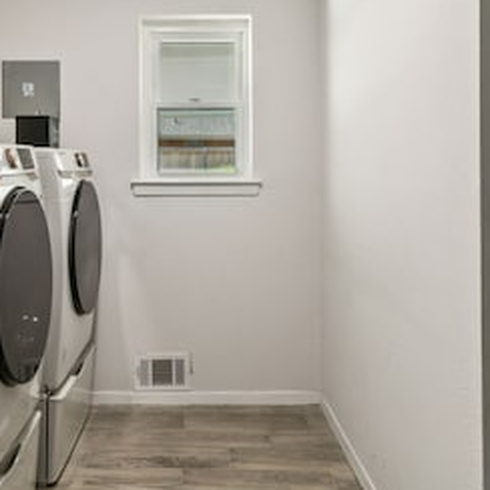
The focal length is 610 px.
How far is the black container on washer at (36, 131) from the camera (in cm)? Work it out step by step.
Edge pixels: (15, 131), (59, 131)
True size ≈ 20.7 cm
Size in pixels = 59 - 15 = 44 px
Distance from the camera = focal length * true size / size in pixels = 610 * 20.7 / 44 = 287.0 cm
